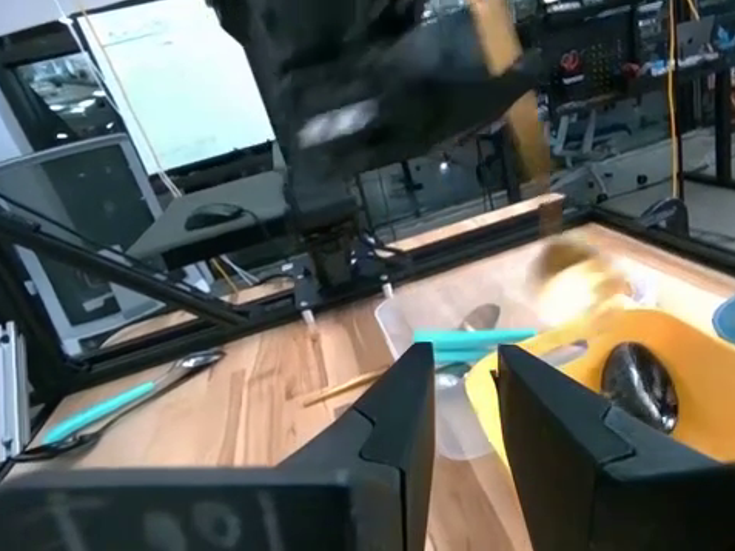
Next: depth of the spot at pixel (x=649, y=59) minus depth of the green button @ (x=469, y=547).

not in this picture

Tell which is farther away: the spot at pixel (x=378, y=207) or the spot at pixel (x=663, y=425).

the spot at pixel (x=378, y=207)

